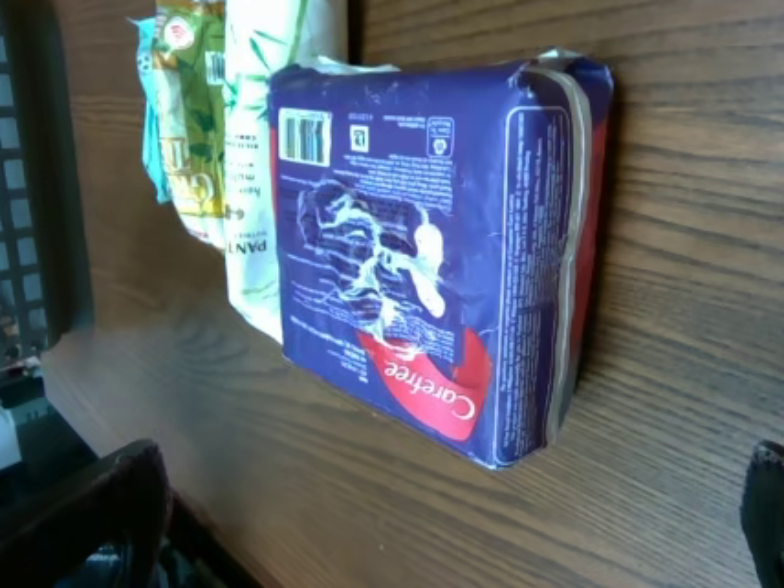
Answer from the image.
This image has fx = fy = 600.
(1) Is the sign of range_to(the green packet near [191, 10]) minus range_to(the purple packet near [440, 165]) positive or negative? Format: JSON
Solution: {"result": "positive"}
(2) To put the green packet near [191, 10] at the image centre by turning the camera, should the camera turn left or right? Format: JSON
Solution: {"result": "left"}
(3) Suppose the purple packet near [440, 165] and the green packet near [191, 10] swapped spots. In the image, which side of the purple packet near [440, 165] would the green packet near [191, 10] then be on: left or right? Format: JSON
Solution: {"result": "right"}
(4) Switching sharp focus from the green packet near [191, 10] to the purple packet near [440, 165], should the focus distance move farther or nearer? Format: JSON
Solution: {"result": "nearer"}
